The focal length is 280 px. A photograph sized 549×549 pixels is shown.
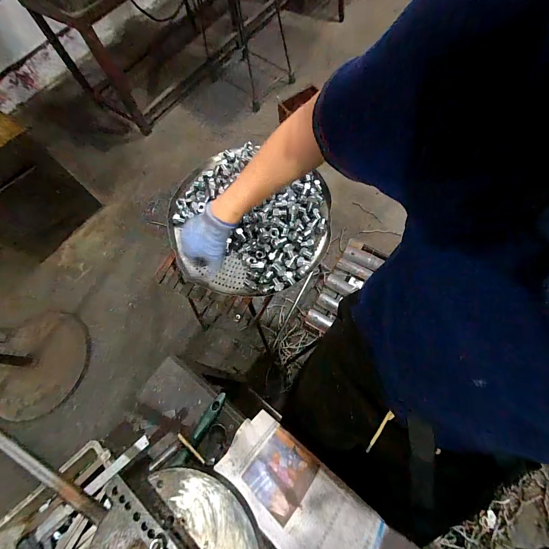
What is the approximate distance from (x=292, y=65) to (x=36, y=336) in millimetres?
2124

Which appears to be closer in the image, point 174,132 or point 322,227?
point 322,227

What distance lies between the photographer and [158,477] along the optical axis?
1.072ft

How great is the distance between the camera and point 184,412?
1.572 feet

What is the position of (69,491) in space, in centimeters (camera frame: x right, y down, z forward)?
(-24.7, 26.2, 34.4)

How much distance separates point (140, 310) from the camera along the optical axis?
4.378 feet

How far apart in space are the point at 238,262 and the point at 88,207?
1335 mm

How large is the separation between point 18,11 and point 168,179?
120.8cm

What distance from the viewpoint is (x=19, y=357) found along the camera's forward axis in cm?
120.3

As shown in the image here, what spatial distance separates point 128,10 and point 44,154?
1.44m

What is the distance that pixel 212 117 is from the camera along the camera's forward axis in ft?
5.88

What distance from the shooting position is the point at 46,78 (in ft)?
6.59

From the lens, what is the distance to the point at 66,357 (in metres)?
1.30

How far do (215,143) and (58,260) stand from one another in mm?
1125

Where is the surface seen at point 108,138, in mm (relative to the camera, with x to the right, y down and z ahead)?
(-1112, -908, 1909)

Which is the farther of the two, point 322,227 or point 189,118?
point 189,118

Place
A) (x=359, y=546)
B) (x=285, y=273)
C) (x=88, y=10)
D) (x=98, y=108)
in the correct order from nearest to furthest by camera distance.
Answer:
(x=359, y=546), (x=285, y=273), (x=88, y=10), (x=98, y=108)

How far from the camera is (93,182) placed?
1574 millimetres

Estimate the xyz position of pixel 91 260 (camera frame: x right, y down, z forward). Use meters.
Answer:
(-0.997, -0.075, 1.556)

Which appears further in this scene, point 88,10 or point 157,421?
point 88,10

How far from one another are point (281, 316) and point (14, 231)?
138.1 centimetres

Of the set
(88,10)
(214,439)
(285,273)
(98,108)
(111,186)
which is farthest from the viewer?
(98,108)

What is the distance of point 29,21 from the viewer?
167.2 cm
